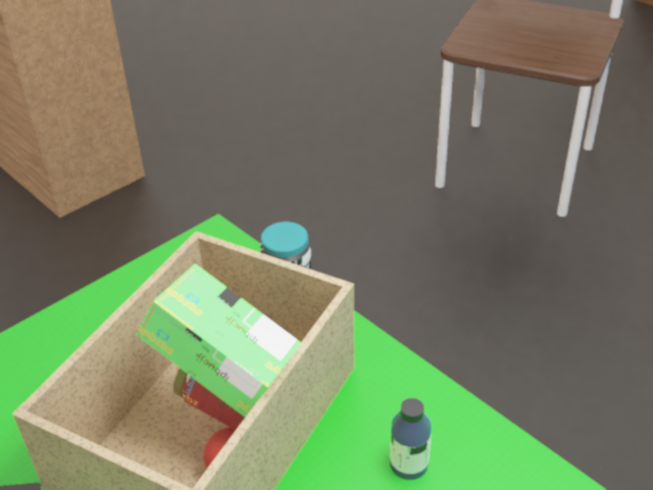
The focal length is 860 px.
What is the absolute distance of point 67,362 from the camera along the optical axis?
1068 millimetres

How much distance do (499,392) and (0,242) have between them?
1490 mm

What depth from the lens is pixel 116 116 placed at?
2.56m

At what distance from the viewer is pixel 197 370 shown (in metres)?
1.03

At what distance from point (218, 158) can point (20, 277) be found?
2.475 feet

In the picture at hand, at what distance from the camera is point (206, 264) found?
1.28m

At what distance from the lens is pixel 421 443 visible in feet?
3.53

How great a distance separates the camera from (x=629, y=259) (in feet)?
7.79

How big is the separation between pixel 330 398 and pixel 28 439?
40.8cm

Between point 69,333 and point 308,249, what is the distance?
40.3 centimetres

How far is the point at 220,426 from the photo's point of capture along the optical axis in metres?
1.20

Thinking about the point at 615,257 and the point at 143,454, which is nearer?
the point at 143,454

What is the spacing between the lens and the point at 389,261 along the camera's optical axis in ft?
7.86

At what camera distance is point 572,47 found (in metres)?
2.37

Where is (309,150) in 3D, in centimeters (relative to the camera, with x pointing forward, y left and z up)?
(283.5, 5.6, 31.3)

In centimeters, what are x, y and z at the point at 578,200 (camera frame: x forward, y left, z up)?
(258.7, -76.1, 13.4)

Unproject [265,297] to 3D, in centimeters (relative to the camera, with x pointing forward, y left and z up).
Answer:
(125.8, 8.9, -7.7)

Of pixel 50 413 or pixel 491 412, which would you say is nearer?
pixel 50 413

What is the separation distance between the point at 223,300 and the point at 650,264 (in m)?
1.64

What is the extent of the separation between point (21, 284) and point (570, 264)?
1518mm

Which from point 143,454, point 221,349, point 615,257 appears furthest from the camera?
point 615,257

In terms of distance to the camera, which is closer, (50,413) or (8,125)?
(50,413)

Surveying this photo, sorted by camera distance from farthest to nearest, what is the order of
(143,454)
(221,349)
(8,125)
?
(8,125) > (143,454) > (221,349)
